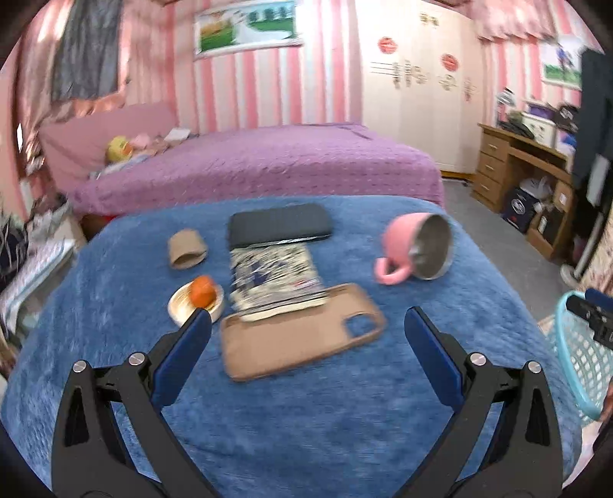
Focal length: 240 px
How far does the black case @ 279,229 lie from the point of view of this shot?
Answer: Roughly 345 millimetres from the viewpoint.
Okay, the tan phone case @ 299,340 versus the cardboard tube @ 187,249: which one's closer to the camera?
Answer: The tan phone case, I think.
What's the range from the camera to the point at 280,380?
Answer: It's about 171 millimetres away.
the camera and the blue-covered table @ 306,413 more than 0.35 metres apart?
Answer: no
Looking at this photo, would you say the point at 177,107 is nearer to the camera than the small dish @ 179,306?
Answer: no
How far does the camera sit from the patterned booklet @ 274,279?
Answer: Close to 264 millimetres.
